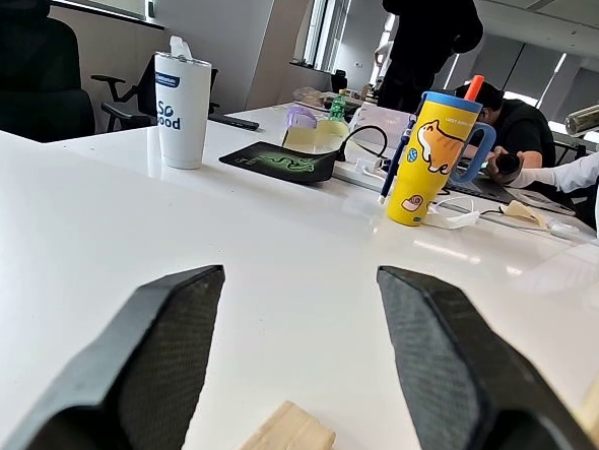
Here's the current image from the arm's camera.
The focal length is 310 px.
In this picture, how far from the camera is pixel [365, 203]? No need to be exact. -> 611 millimeters
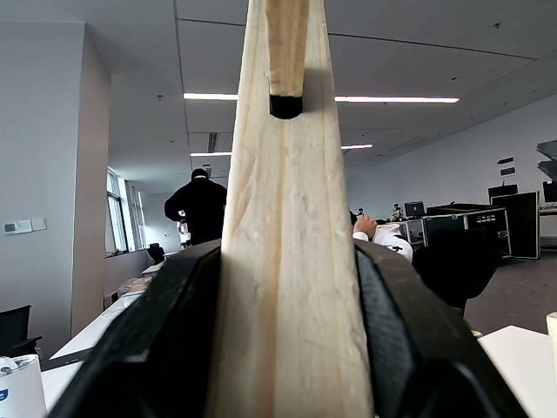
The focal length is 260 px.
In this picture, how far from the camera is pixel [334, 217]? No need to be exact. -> 81 millimeters
